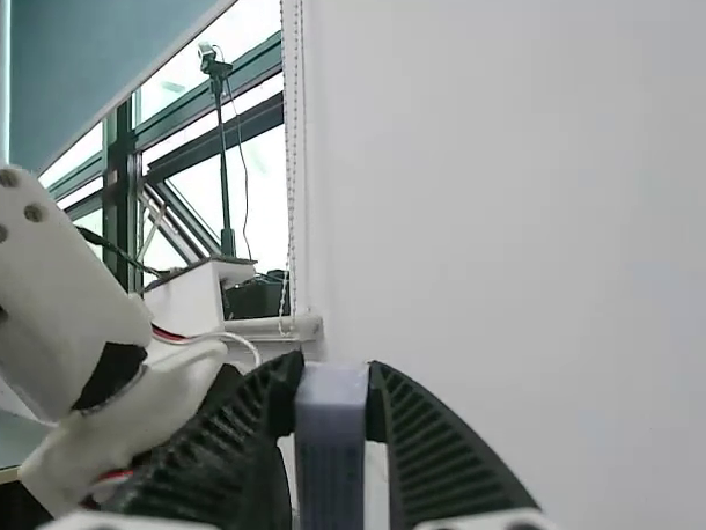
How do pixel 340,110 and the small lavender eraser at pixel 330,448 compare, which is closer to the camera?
The small lavender eraser at pixel 330,448.
